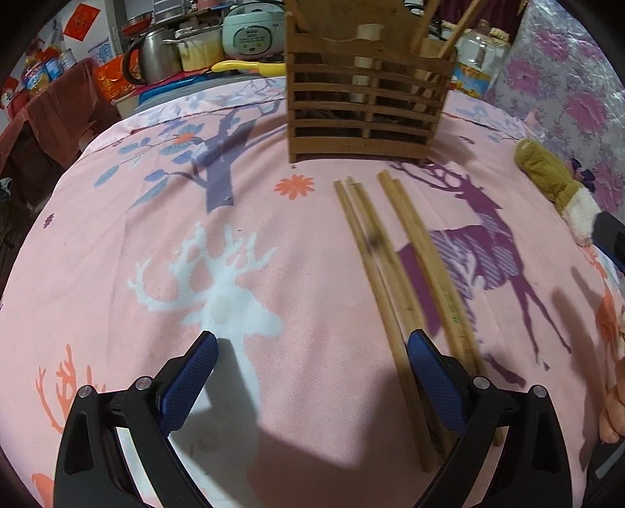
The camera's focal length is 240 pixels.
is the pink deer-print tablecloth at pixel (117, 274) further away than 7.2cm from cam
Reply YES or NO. YES
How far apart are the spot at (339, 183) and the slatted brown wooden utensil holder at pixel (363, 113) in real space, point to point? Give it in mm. Around 69mm, point to point.
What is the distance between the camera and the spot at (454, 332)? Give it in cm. Estimated at 11.8cm.
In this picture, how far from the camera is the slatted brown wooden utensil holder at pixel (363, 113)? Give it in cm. I'd say 17.1cm.
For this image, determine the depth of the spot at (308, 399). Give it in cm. I'd estimate 10.1cm.
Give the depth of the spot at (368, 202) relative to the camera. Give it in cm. Roughly 17.1cm.
